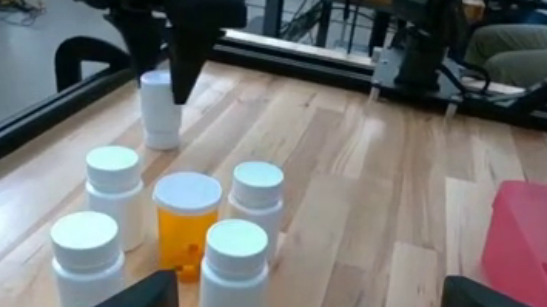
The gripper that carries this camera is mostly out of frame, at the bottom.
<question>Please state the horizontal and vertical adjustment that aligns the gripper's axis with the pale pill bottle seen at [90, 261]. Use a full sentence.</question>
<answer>The alignment correction needed for the pale pill bottle seen at [90, 261] in the end effector's frame is 10.9 cm left and 6.0 cm down.</answer>
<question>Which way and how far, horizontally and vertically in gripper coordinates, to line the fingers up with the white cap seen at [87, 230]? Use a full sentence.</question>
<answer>The in-plane displacement from the gripper axis to the white cap seen at [87, 230] amounts to 11.4 cm left and 4.7 cm down.</answer>
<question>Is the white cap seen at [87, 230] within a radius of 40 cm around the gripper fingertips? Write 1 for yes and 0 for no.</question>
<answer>1</answer>
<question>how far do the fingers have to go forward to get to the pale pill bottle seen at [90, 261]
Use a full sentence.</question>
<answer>The remaining forward travel before the fingers are even with the pale pill bottle seen at [90, 261] is 14.7 cm.</answer>
